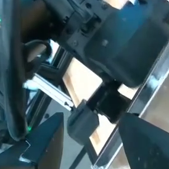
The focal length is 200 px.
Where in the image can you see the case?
[102,163]

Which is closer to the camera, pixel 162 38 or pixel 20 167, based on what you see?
pixel 20 167

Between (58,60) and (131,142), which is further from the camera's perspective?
(58,60)

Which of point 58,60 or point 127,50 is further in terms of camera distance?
point 58,60

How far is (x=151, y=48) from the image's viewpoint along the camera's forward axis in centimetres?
12.3

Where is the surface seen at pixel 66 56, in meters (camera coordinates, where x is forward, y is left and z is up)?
(0.477, 0.043, 0.066)

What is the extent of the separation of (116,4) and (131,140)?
0.338 m

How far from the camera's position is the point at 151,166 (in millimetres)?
73

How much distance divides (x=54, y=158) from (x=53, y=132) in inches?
0.43

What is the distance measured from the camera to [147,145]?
0.246 feet

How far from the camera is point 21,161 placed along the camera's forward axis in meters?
0.057

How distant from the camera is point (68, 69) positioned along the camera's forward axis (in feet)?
1.557

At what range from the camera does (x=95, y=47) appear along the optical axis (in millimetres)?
134

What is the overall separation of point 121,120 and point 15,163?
6.1cm

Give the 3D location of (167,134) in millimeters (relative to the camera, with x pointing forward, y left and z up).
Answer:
(77, -32, -19)

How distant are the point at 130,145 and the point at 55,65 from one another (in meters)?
0.420

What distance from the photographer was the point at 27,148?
0.065 meters

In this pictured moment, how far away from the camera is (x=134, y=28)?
0.122 meters
